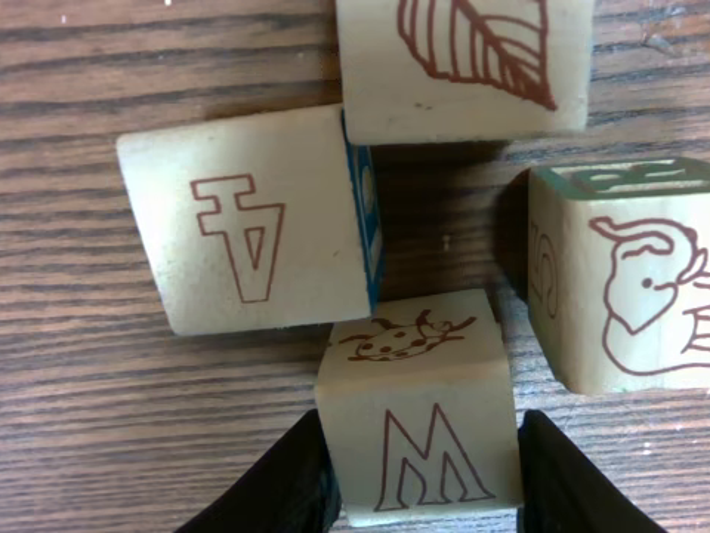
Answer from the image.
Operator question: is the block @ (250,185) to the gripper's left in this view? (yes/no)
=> Yes.
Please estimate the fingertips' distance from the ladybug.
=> 2.3cm.
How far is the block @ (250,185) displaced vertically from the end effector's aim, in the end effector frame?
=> 5.4cm up.
